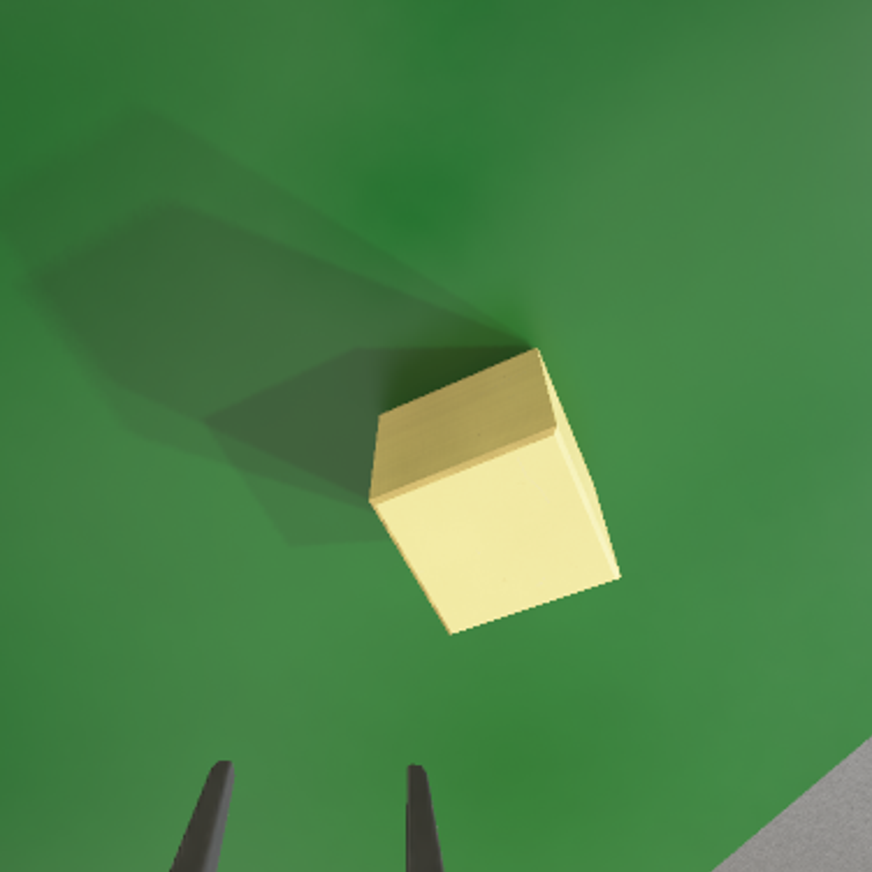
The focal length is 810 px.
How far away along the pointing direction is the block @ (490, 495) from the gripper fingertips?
64 mm.
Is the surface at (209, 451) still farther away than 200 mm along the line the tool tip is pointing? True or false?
False.
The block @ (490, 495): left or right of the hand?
Right.
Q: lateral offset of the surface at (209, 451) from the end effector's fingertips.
Left 38 mm.
